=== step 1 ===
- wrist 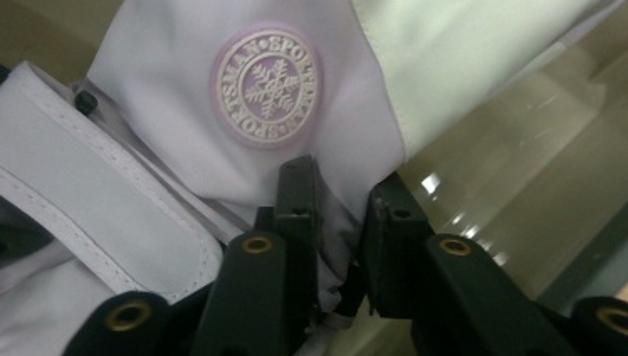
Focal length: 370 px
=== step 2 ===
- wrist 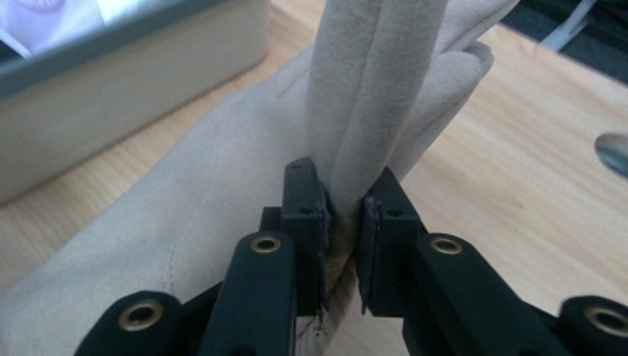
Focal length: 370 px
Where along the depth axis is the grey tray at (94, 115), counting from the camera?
Somewhere near 0.219 meters.
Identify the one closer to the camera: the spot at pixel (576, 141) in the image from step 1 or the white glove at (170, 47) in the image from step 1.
The white glove at (170, 47) in the image from step 1 is the nearer one.
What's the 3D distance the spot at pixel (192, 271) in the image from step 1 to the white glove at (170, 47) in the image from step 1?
About 0.051 meters apart.
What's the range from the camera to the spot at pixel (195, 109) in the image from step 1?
Looks like 0.084 meters.
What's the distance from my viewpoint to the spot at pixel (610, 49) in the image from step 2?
Somewhere near 1.401 meters.
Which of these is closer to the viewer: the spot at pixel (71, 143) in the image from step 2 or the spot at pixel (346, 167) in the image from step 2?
The spot at pixel (346, 167) in the image from step 2 is nearer the lens.
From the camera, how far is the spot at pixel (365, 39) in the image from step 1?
I'd say 0.081 meters.
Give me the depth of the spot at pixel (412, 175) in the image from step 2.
The camera is 0.261 meters from the spot at pixel (412, 175) in the image from step 2.
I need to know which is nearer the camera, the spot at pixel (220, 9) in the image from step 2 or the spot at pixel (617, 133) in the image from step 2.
That would be the spot at pixel (220, 9) in the image from step 2.
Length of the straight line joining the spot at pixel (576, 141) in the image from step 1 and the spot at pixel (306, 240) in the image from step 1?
My estimate is 0.154 meters.
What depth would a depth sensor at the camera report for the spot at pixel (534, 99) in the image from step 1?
Maybe 0.172 meters.
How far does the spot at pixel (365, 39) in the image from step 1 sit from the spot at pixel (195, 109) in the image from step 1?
Just about 0.042 meters.
